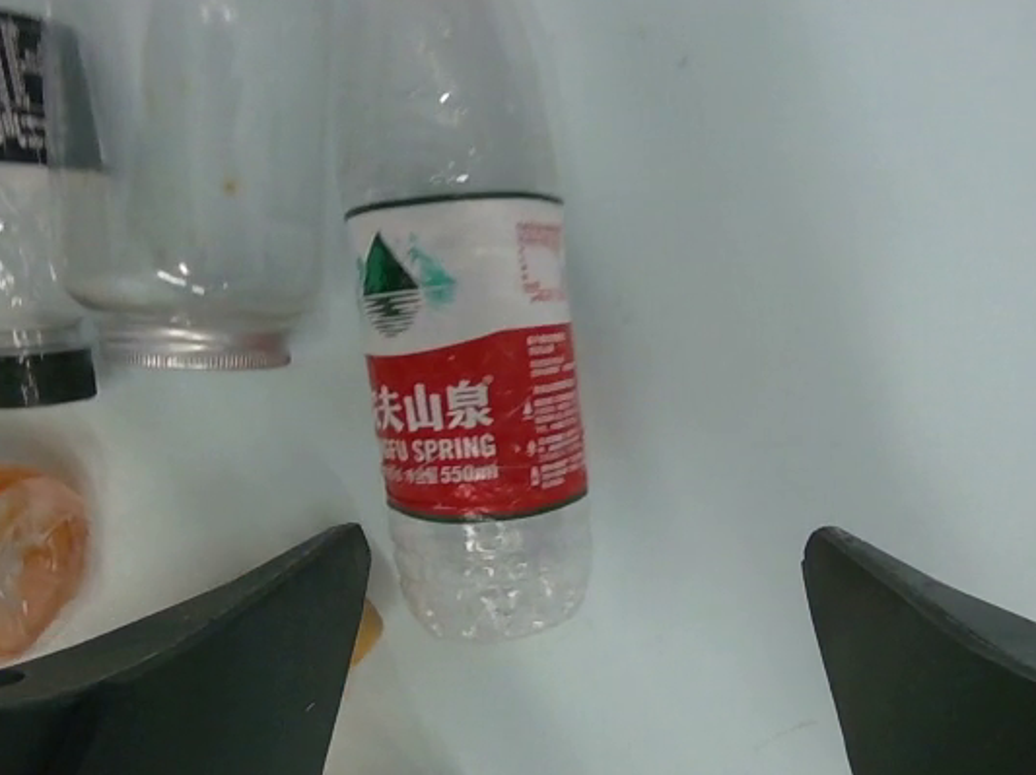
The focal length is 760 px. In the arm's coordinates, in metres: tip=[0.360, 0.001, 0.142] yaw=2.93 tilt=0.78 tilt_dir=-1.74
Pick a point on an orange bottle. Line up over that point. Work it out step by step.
Orange bottle: at (22, 517)
Where the gripper would land: (604, 464)
Error right in the picture ~ -0.179 m
Error up in the picture ~ -0.010 m
Picture right, in the arm's axes = (cos(yaw), sin(yaw)) = (cos(2.93), sin(2.93)) = (-0.978, 0.210)
Picture up, in the arm's axes = (-sin(yaw), cos(yaw)) = (-0.210, -0.978)
Move = error right * picture right + error up * picture up = -0.179 * (-0.978, 0.210) + (-0.010) * (-0.210, -0.978) = (0.177, -0.028) m
New position = tip + move = (0.360, 0.001) + (0.177, -0.028) = (0.537, -0.027) m
Length of the move = sqrt(0.177**2 + (-0.028)**2) = 0.179 m
Lined up to begin with (within 0.02 m)? 0.179 >= 0.02, so no
